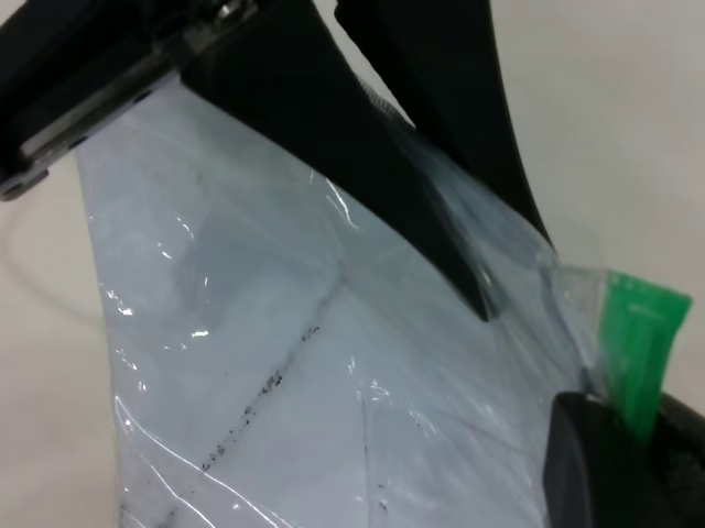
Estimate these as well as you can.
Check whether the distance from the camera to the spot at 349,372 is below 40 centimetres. Yes.
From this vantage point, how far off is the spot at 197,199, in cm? Approx. 30.1 centimetres.
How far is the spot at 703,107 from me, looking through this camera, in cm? Approx. 31.7 centimetres.
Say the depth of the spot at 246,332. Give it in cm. Approx. 28.8 centimetres.
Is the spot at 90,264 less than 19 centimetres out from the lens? No.
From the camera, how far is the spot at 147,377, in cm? Approx. 29.2 centimetres.
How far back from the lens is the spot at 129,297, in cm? Approx. 30.3 centimetres.
